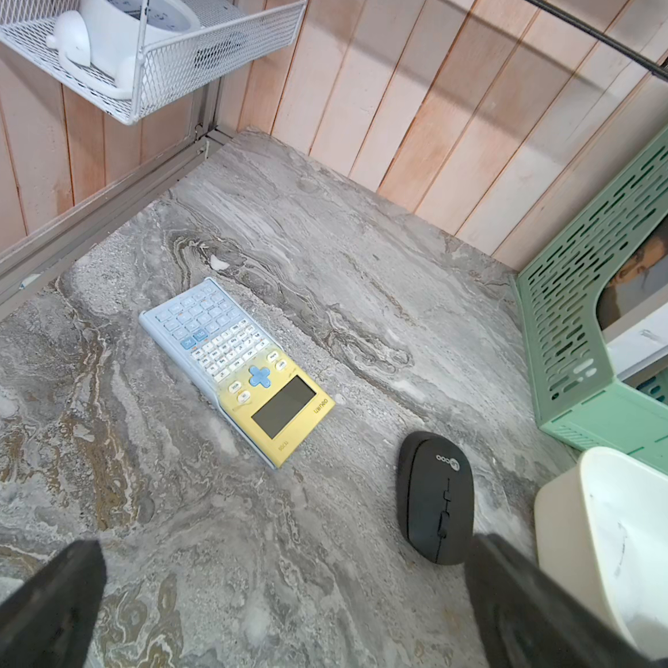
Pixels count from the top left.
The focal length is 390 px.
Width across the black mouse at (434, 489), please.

5.9cm

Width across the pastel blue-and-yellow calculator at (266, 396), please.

7.5cm

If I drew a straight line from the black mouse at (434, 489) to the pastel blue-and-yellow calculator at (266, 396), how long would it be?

14.3cm

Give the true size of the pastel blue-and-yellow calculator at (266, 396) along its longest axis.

15.6cm

